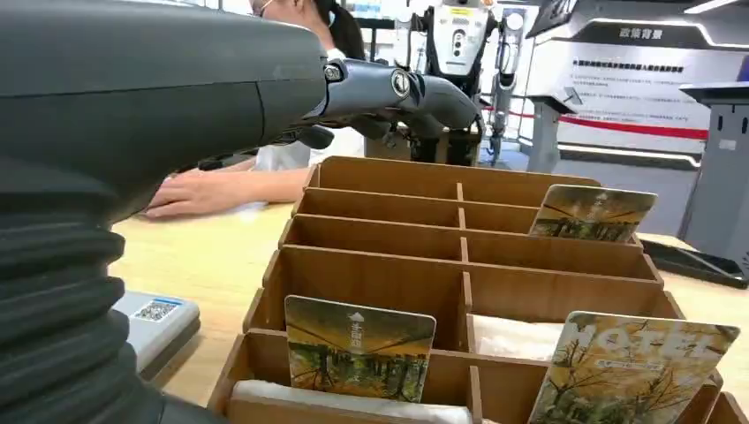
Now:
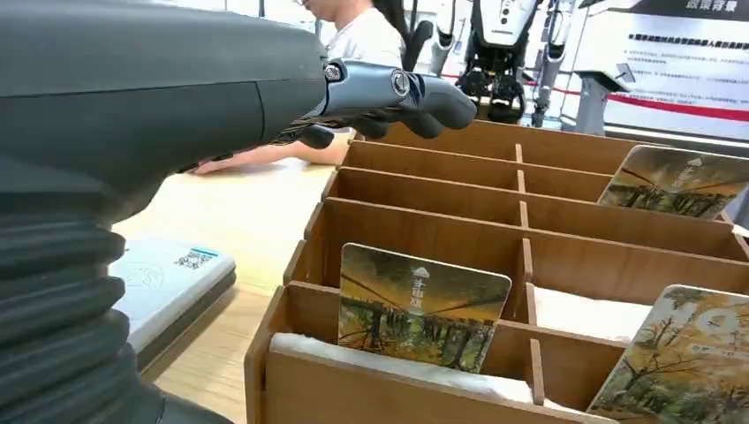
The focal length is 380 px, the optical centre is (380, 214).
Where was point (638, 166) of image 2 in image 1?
[557, 202]
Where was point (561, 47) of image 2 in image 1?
[511, 75]
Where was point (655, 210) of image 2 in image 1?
[578, 238]
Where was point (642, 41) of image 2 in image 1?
[585, 66]
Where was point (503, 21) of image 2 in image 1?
[456, 53]
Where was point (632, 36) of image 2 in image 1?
[576, 62]
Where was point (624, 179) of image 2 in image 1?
[547, 213]
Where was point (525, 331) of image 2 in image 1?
[464, 359]
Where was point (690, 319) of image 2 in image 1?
[592, 339]
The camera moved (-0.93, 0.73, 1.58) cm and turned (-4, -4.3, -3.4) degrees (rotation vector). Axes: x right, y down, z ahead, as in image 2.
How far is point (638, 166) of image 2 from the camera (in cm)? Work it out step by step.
Match in image 1: (557, 202)
Lens distortion: small
Corrected for the turn = (557, 202) rotated by (4, 4.3, 3.4) degrees = (595, 186)
Disparity in x = 595 - 638 = -43 px
Pixels from centre = 595 - 380 = 215 px
Depth = (focal length * move right - pixels from centre * move ahead) / disparity = (380 * (-0.93) - 215 * 1.58) / (-43) = (-353.4 - 339.7) / (-43) = -693.1 / (-43) = 16.1 cm
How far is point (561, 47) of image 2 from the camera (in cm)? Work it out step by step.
Match in image 1: (511, 75)
Lens distortion: small
Corrected for the turn = (511, 75) rotated by (4, 4.3, 3.4) degrees = (558, 49)
Disparity in x = 558 - 561 = -3 px, too small to triangulate
Estimated depth ≈ 174.0 cm
